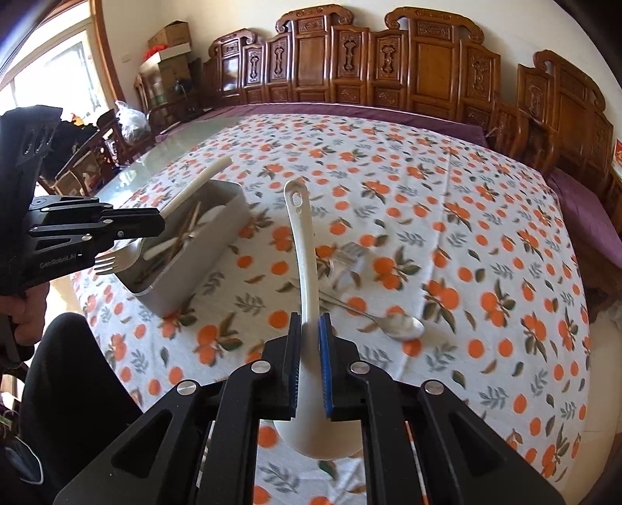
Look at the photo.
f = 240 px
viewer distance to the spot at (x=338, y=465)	0.144 m
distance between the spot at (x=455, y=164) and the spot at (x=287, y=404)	0.527 m
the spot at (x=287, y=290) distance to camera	0.263 m
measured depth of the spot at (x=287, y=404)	0.066 m
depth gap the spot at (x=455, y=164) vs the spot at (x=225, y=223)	0.108 m
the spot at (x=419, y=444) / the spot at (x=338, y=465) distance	0.144 m
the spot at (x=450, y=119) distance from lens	0.886 m
